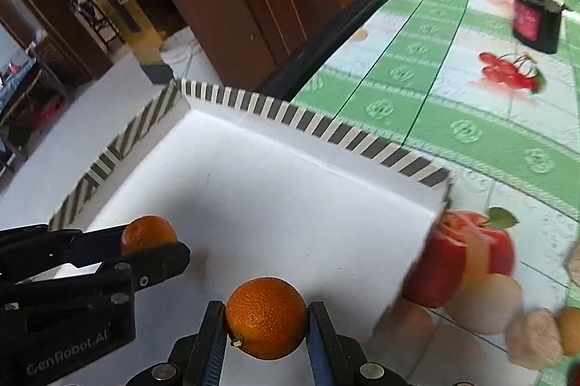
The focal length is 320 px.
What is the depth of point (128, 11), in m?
1.450
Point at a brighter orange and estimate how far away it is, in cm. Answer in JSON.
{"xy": [266, 317], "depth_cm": 10.2}
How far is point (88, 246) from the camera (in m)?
0.159
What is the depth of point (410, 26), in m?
0.260
